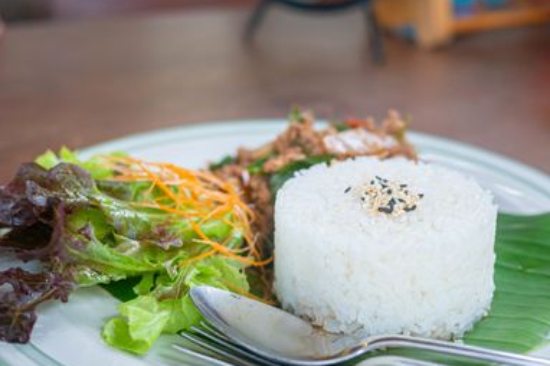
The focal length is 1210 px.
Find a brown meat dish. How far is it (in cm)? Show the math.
Location: (308, 152)
Edge pixels: (238, 186), (402, 118)
Apparent size = √((402 - 238)² + (186 - 118)²) = 178 px
Actual size ≈ 8.1 cm
Distance from the camera = focal length · actual size / apparent size = 1210 · 8.1 / 178 = 55.1 cm
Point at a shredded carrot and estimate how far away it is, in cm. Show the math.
Location: (195, 203)
Edge pixels: (104, 156), (271, 260)
Apparent size = √((271 - 104)² + (260 - 156)²) = 197 px
Actual size ≈ 8.2 cm
Distance from the camera = focal length · actual size / apparent size = 1210 · 8.2 / 197 = 50.4 cm
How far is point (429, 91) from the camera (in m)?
0.739
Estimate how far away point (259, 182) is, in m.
0.536
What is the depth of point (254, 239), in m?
0.506
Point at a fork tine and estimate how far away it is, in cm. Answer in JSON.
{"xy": [231, 346], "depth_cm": 42.1}
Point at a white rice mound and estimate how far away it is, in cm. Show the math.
Location: (385, 250)
Edge pixels: (275, 241), (491, 261)
Apparent size = √((491 - 275)² + (261 - 241)²) = 217 px
Actual size ≈ 8.2 cm
Distance from the camera = focal length · actual size / apparent size = 1210 · 8.2 / 217 = 45.7 cm
